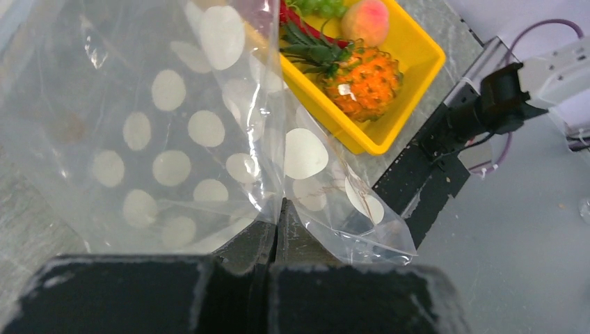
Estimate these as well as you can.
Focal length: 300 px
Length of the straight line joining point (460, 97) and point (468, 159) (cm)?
About 12.3 cm

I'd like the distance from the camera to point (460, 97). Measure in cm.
About 57.3 cm

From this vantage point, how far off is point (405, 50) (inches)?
About 20.5 in

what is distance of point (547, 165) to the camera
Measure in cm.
About 62.9 cm

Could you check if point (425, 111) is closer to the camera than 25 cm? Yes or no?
No

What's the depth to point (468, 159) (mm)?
About 546 mm

